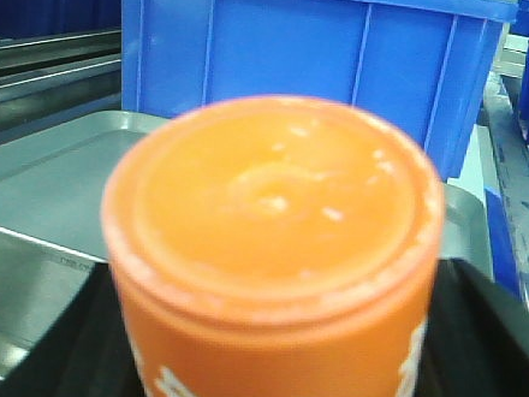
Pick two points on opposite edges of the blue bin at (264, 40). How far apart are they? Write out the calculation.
Real size ≈ 32.2 cm
Endpoints: (122, 10), (482, 87)
Apparent size = sqrt((482 - 122)^2 + (87 - 10)^2) = 368 px
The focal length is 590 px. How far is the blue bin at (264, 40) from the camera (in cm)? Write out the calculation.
Distance = focal length * real size / apparent size = 590 * 32.2 / 368 = 51.6 cm
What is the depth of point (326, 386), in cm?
7.4
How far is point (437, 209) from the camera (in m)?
0.081
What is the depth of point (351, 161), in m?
0.089
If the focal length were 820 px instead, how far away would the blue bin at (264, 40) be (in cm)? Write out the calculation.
Distance = focal length * real size / apparent size = 820 * 32.2 / 368 = 71.8 cm
